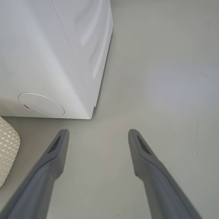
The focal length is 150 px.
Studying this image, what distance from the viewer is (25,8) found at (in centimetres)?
14.9

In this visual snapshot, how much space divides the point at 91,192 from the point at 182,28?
564 mm

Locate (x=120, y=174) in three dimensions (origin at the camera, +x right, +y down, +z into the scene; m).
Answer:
(0.020, 0.128, 0.298)

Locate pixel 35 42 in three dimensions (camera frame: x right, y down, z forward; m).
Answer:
(-0.096, -0.088, 0.184)

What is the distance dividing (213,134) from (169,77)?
0.172 m

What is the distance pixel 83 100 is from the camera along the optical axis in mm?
307

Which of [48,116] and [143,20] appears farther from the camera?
[143,20]

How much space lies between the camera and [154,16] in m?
0.584

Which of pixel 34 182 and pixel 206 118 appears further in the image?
pixel 206 118

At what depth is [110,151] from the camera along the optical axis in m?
0.328

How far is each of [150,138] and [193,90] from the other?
16.5cm

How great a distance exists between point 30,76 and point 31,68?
0.080 feet

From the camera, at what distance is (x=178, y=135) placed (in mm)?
324

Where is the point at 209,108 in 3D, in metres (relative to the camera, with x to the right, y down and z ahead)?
(0.217, -0.003, 0.347)

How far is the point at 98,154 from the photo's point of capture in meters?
0.329

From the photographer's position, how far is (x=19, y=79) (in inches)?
10.01

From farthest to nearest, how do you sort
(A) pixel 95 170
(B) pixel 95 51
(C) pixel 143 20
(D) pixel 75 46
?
(C) pixel 143 20, (B) pixel 95 51, (A) pixel 95 170, (D) pixel 75 46

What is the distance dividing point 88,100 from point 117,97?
10.3cm

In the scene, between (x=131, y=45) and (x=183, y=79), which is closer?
(x=183, y=79)

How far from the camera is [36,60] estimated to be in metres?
0.211

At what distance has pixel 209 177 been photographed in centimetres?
27.3

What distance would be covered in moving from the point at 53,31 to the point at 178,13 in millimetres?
559

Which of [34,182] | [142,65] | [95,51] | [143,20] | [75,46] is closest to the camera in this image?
[34,182]
